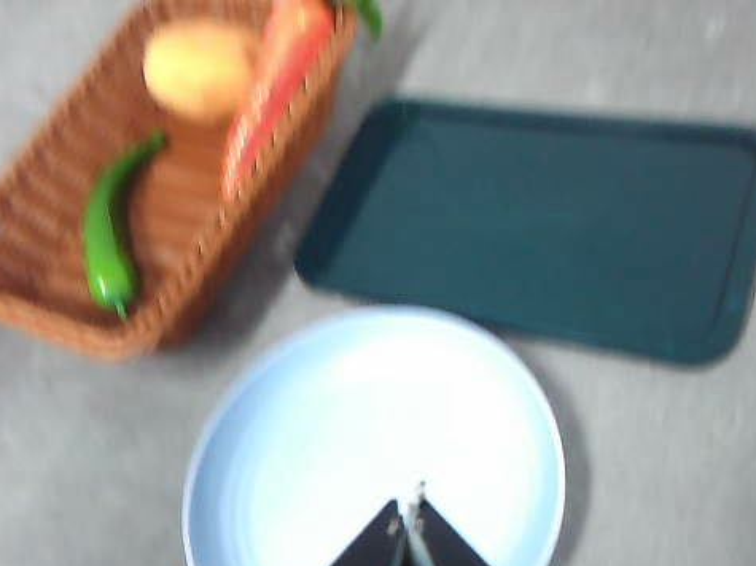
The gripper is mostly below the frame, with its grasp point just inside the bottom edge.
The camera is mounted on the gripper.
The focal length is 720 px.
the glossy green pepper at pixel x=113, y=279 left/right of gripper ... left
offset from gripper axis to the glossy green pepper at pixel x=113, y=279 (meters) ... 0.181 left / 0.031 down
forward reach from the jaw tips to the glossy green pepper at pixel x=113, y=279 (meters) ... 0.332
